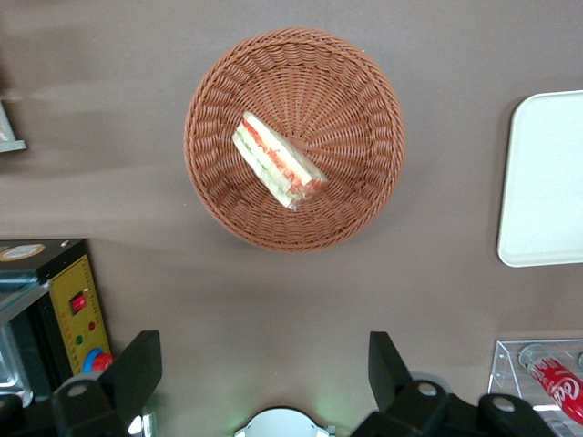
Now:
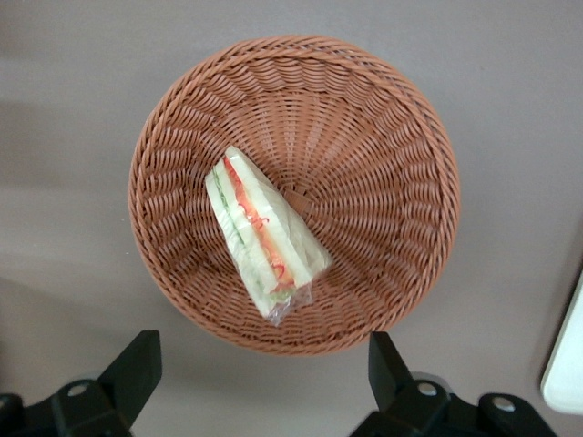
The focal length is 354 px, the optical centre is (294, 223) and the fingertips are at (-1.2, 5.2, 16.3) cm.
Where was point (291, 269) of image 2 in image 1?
[298, 175]
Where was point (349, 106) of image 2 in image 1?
[319, 71]
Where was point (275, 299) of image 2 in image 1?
[291, 195]
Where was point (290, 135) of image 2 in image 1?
[283, 97]
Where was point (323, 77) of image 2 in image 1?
[298, 54]
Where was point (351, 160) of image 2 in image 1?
[327, 107]
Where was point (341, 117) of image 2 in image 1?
[315, 79]
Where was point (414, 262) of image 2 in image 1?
[382, 169]
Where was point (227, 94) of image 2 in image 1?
[237, 77]
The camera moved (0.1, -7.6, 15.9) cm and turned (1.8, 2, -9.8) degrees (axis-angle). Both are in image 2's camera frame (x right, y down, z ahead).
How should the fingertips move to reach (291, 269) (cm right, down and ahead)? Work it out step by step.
Match in image 1: (298, 175)
Lens distortion: small
With the camera's turn undone = (298, 175) rotated by (-1.8, -2, 9.8) degrees = (293, 187)
Shift in y = 187 - 269 = -82 px
Pixels from centre = 187 - 223 = -36 px
Depth = (focal length · move down - pixels from centre · move ahead) / shift = (354 · (-7.6) - (-36) · 15.9) / (-82) = (-2690.4 - (-572.4)) / (-82) = -2118 / (-82) = 25.8 cm
Right of the camera = (x - centre x) · depth / focal length = (291 - 294) · 25.8 / 354 = -0.2 cm
Down from the camera = (y - centre y) · depth / focal length = (269 - 223) · 25.8 / 354 = 3.4 cm
Offset = (right, down, depth) - fingertips = (-0.2, 3.4, 25.8) - (-1.2, 5.2, 16.3) = (1.0, -1.8, 9.5) cm
Is that point where the fingertips would close? no
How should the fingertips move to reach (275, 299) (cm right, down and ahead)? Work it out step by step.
Match in image 1: (291, 195)
Lens distortion: small
With the camera's turn undone = (291, 195) rotated by (-1.8, -2, 9.8) degrees = (283, 205)
Shift in y = 205 - 299 = -94 px
Pixels from centre = 205 - 223 = -18 px
Depth = (focal length · move down - pixels from centre · move ahead) / shift = (354 · (-7.6) - (-18) · 15.9) / (-94) = (-2690.4 - (-286.2)) / (-94) = -2404.2 / (-94) = 25.6 cm
Right of the camera = (x - centre x) · depth / focal length = (275 - 294) · 25.6 / 354 = -1.4 cm
Down from the camera = (y - centre y) · depth / focal length = (299 - 223) · 25.6 / 354 = 5.5 cm
Offset = (right, down, depth) - fingertips = (-1.4, 5.5, 25.6) - (-1.2, 5.2, 16.3) = (-0.2, 0.3, 9.3) cm
Is that point where the fingertips would close? no
